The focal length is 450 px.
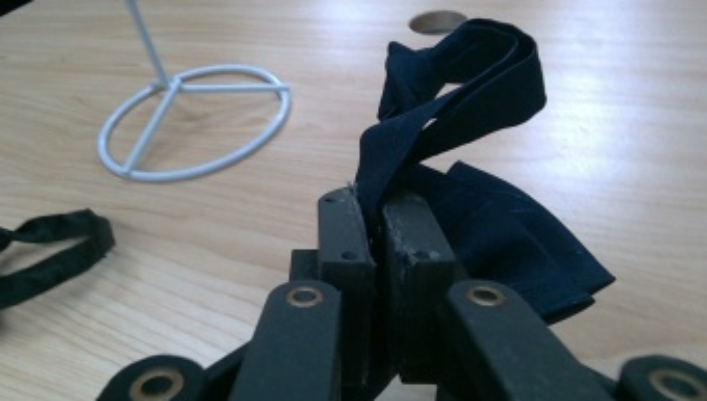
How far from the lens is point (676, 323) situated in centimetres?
17.8

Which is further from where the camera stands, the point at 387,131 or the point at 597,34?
the point at 597,34

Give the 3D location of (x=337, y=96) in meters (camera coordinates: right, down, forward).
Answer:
(-0.011, -0.073, 0.320)

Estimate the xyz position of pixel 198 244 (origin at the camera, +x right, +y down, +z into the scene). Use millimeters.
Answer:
(-81, 23, 232)

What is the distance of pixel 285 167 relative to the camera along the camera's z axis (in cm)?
26.9

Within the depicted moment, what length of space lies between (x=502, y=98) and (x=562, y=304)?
48 millimetres

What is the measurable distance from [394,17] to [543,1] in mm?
127

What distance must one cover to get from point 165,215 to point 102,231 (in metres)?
0.037

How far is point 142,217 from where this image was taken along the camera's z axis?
0.826 feet

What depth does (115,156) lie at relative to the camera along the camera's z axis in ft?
0.976

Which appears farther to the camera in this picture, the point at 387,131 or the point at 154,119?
the point at 154,119

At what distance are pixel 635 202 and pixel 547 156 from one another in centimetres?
4.8

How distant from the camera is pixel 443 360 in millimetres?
77

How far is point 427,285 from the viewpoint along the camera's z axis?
0.253 feet

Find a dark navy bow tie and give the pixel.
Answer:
(458, 111)

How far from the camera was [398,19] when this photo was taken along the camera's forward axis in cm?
40.1

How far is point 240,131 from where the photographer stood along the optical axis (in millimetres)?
300

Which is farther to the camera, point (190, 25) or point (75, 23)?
point (75, 23)
